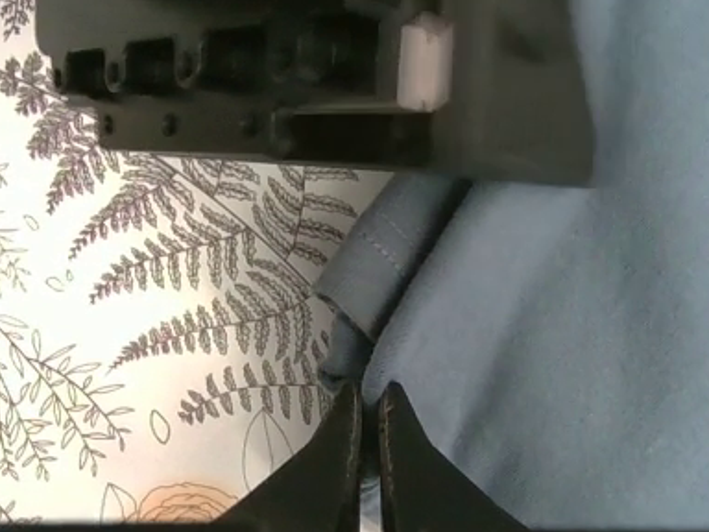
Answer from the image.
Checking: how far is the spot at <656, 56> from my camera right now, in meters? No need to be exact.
About 0.16 m from the camera.
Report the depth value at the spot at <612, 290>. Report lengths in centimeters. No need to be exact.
Its depth is about 16 cm.
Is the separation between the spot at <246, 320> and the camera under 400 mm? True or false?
True.
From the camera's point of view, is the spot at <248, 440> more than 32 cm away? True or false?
False.
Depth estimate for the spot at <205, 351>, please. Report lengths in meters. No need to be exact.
About 0.19 m.
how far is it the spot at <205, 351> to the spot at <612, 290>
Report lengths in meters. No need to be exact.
0.10 m or so.
